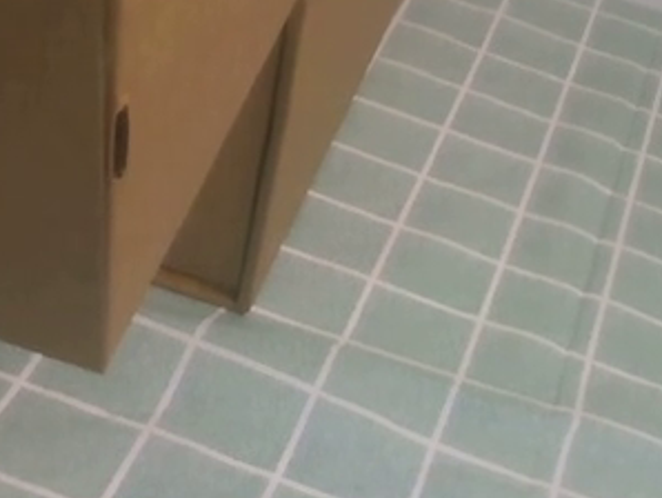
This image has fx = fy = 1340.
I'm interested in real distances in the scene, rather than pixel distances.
What distance is there between the point at (196, 236) and the point at (405, 70)?
21 cm
What distance is there between the point at (454, 74) and the point at (589, 223)?
12 cm
What distance is there between the point at (49, 396) and the point at (643, 463)?
22 cm
Find the distance between the point at (405, 70) and the camera.
68 cm
Where along the depth axis is the point at (589, 223), counting from the camera?
62 cm
Now determine: the point at (196, 236) or the point at (116, 299), which is farther from the camera?
The point at (196, 236)
Give me the range from the camera to the point at (643, 463).
51 cm
